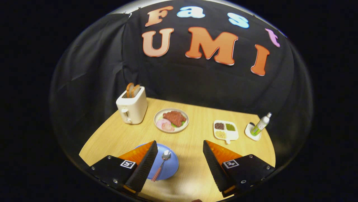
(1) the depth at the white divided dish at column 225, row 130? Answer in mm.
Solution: 457mm.
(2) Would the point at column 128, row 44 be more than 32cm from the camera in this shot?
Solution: Yes.
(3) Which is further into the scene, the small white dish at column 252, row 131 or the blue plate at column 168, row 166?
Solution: The small white dish.
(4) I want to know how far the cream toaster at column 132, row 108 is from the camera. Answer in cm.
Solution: 40.8cm.
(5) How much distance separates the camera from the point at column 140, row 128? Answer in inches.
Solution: 17.8in.
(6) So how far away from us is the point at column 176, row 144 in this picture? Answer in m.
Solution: 0.388m.
